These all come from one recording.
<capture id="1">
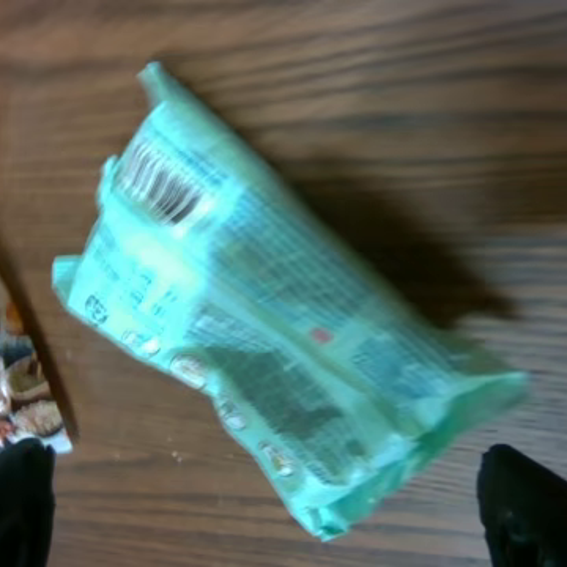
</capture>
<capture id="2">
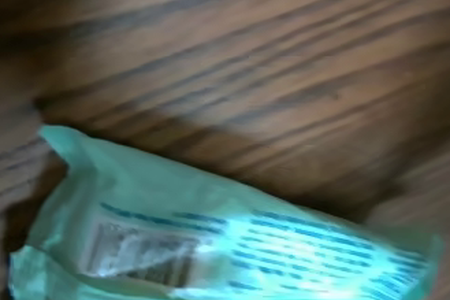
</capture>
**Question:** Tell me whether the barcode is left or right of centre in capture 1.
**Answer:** Left.

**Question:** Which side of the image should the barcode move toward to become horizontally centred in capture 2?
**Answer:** Right.

